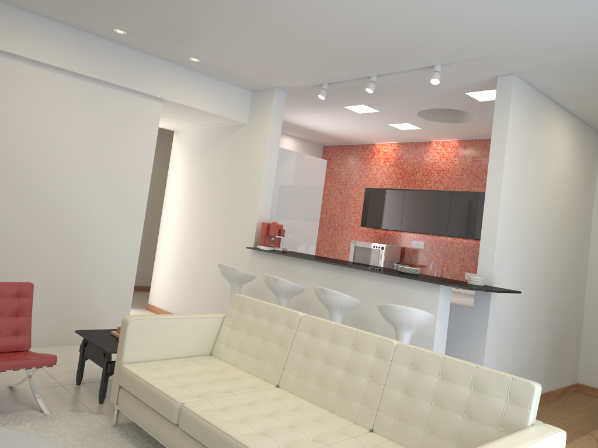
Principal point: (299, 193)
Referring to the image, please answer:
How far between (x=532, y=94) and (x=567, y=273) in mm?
2209

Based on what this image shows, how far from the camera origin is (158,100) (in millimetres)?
5908

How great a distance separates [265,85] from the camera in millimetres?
6346

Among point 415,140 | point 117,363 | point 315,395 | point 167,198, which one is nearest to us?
point 315,395

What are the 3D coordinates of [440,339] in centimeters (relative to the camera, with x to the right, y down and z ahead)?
(119, 124, 438)

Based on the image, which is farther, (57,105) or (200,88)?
(200,88)

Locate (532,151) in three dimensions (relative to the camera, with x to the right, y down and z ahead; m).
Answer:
(2.33, -0.42, 5.16)

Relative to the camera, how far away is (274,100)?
6.36 metres

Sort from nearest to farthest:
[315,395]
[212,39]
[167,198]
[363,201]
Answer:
[315,395] → [212,39] → [167,198] → [363,201]

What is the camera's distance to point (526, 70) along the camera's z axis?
4.70 meters

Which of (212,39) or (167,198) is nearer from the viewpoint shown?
(212,39)

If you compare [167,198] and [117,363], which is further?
[167,198]

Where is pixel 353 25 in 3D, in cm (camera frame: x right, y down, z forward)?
(45, -137, 423)

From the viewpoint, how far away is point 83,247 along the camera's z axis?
5.39 m

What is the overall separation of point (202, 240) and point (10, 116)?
2903 mm

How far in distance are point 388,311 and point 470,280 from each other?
1024mm

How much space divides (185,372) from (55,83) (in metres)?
3.29

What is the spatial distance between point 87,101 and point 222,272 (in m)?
2.29

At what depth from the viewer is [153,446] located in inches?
128

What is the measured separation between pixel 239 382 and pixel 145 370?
624 mm

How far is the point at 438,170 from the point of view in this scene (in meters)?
8.12

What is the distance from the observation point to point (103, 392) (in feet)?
12.7

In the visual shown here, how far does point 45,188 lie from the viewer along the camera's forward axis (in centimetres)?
511
